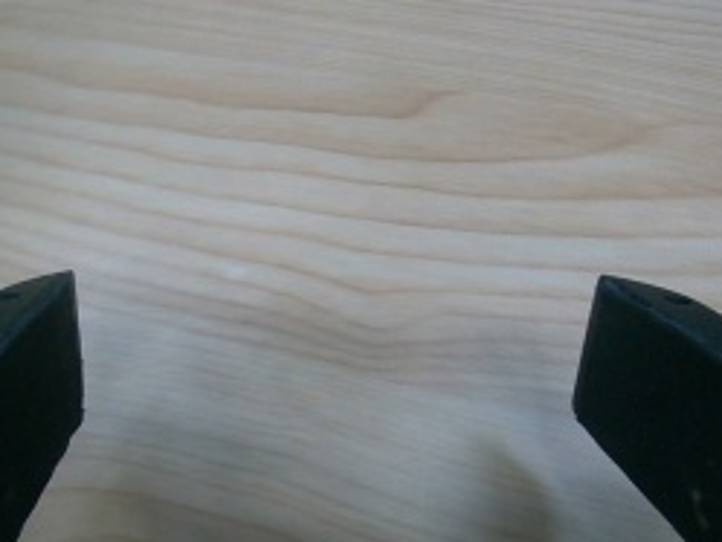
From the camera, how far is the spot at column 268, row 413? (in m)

Approx. 0.114 m

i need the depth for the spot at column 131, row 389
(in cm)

Approx. 11.3 cm

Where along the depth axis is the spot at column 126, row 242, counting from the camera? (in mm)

Approx. 132 mm

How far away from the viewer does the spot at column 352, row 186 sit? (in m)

Approx. 0.148 m

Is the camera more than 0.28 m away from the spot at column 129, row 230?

Nope

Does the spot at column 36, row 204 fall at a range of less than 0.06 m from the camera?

Nope

